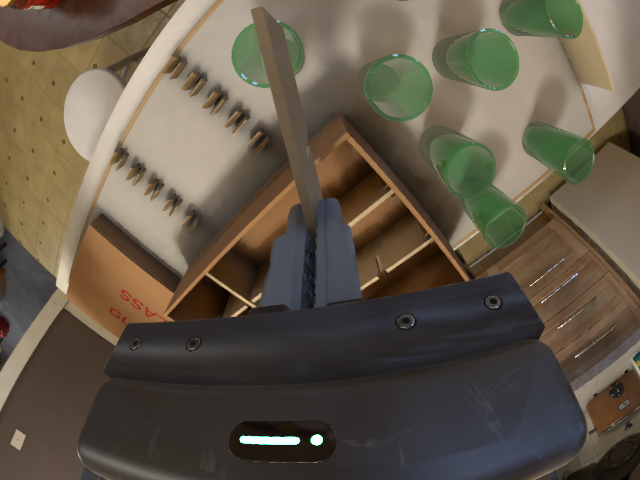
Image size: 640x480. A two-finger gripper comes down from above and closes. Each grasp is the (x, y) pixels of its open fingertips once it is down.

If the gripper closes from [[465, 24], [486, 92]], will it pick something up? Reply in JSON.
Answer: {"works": true}

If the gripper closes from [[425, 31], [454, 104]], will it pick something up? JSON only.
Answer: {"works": false, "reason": "slips"}

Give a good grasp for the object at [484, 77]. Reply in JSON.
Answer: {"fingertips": [[470, 18], [477, 99]]}

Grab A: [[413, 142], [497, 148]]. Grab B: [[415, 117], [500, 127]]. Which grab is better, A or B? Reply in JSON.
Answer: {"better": "A", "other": "slips"}

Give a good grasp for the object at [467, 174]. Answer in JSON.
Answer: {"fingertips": [[433, 189], [478, 128]]}

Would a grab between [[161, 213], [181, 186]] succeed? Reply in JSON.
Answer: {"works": true}

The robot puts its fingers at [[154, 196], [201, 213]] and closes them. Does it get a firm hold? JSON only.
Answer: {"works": false, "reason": "blocked"}

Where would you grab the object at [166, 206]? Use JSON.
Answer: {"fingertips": [[167, 213], [181, 191]]}

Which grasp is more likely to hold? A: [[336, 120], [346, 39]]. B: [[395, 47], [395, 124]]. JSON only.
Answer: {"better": "B", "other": "slips"}

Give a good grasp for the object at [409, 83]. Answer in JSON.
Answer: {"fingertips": [[380, 127], [400, 44]]}

